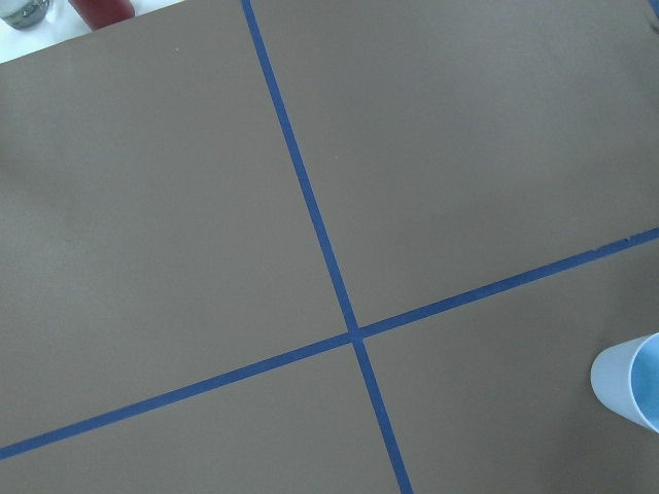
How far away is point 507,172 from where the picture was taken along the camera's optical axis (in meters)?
0.463

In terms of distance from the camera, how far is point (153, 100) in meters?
0.503

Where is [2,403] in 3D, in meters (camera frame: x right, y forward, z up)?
(-0.307, 0.447, -0.146)

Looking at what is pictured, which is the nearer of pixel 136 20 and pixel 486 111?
pixel 486 111

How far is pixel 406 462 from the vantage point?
0.414 meters

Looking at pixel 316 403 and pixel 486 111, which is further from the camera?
pixel 486 111

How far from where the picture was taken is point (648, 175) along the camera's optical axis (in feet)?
1.486

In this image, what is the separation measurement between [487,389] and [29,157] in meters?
0.510

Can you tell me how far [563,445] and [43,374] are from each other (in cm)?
47.6

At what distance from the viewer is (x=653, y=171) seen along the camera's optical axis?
453 millimetres

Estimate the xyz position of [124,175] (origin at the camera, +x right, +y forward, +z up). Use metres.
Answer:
(-0.210, 0.488, 0.075)

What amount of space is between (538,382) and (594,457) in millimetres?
75

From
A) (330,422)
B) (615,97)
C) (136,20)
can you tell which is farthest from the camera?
(136,20)

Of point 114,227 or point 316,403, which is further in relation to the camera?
point 114,227

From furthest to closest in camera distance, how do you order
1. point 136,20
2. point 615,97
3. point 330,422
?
point 136,20 → point 615,97 → point 330,422

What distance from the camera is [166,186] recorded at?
0.483m

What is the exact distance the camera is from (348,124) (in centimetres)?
48.3

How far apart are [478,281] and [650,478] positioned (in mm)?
215

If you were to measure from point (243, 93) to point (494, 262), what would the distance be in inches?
11.99

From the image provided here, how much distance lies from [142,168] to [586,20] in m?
0.480

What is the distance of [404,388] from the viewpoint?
427mm

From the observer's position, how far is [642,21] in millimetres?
485

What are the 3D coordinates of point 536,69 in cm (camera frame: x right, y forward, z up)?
(20.9, 48.2, 18.1)
